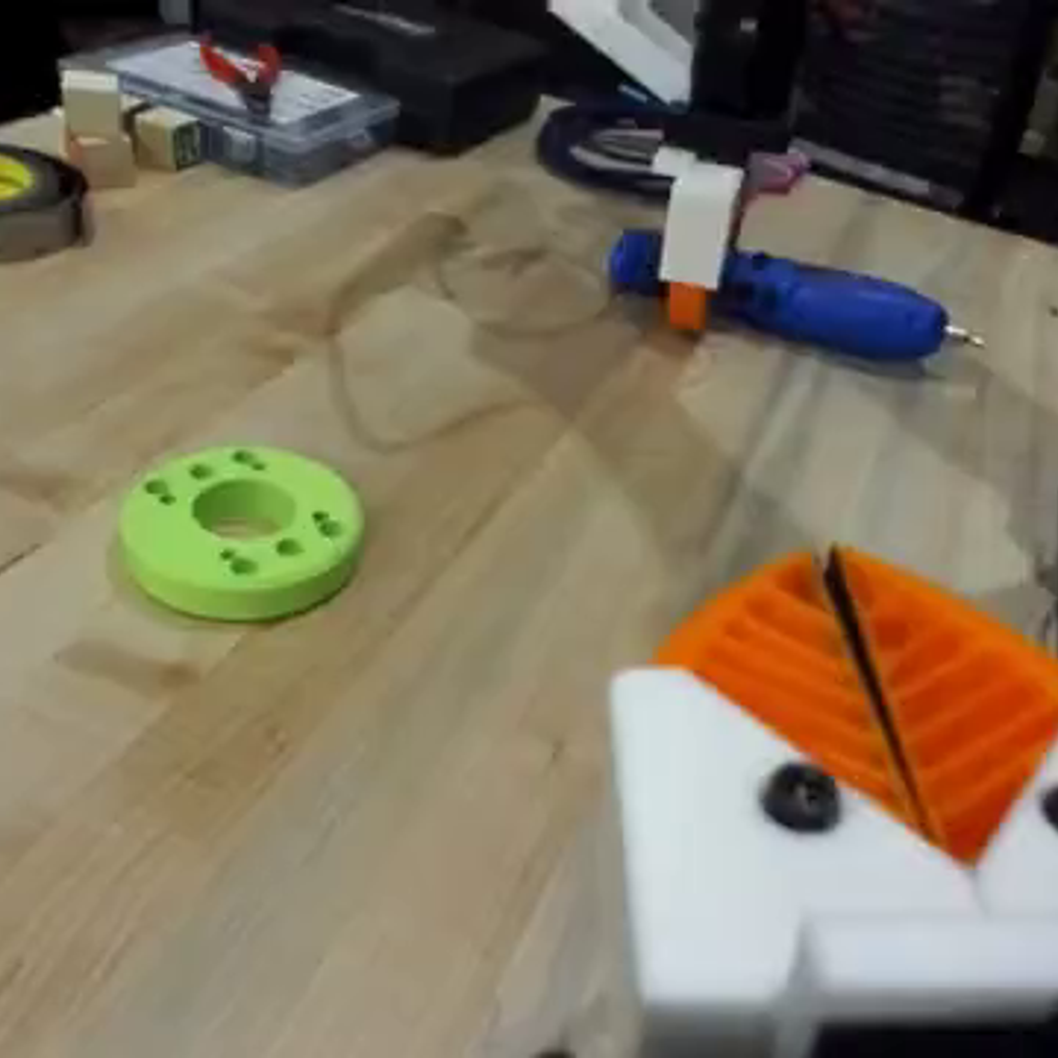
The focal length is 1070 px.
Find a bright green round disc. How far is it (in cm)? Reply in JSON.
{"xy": [239, 518], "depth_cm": 42.3}
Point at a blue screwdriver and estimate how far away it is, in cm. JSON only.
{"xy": [853, 312], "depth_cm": 62.5}
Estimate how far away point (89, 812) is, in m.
0.315
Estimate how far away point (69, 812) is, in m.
0.314
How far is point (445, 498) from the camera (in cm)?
46.8
